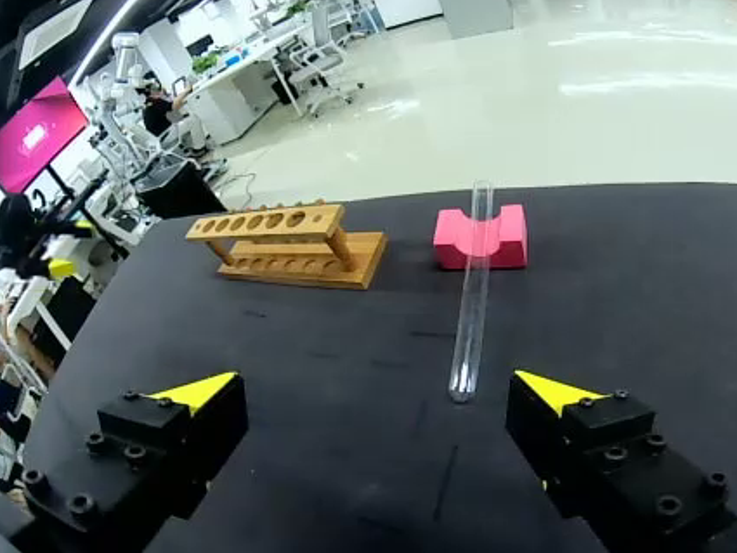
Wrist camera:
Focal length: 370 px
Depth estimate for the surface at (196,389), please. Answer in inches. Number only.
3.6
Which of the test tube at pixel (469,305) and the surface at (581,337) is at the front, depth-wise?
surface at (581,337)
Can you measure the pink block at pixel (508,241) to the test tube at pixel (469,305), in inches? Number only.
2.5
